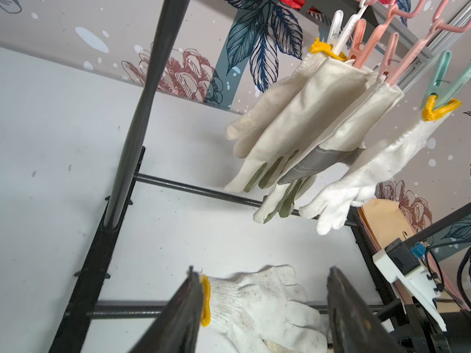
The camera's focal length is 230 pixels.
Prompt: how far do the fingers have to go forward to get to the knitted glove located at (383,159)
In inches, please.
Response: 6.2 in

Prompt: distance left right from fingers to the knitted glove located at (383,159), in inches?
Response: 5.3 in right

